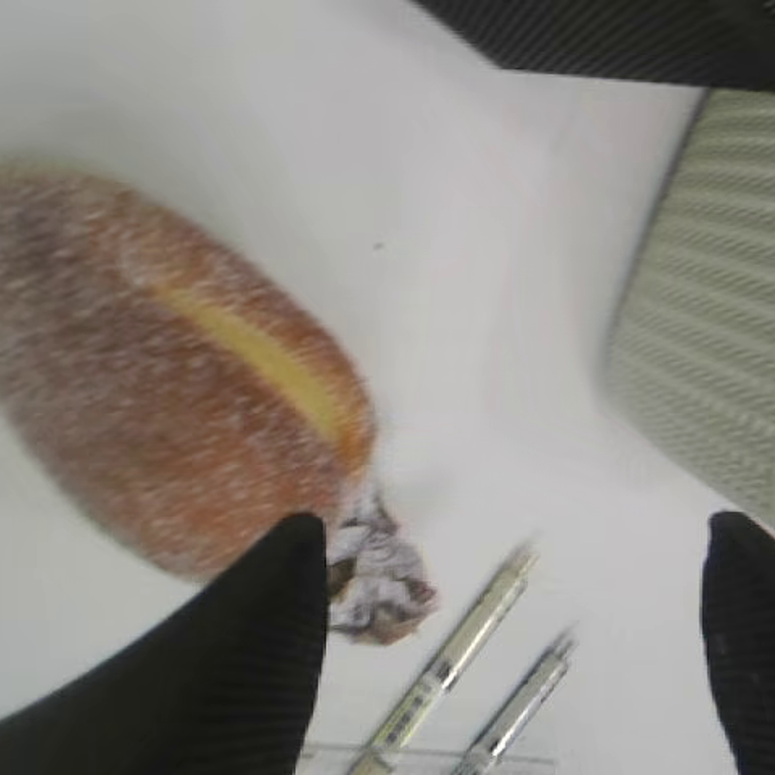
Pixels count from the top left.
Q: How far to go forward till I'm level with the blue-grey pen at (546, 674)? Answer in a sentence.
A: Projected onto the approach axis, the distance from the fingertips to the blue-grey pen at (546, 674) comes to 0.169 m.
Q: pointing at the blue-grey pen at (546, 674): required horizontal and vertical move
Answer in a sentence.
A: The in-plane displacement between the gripper axis and the blue-grey pen at (546, 674) amounts to 0.015 m right and 0.174 m down.
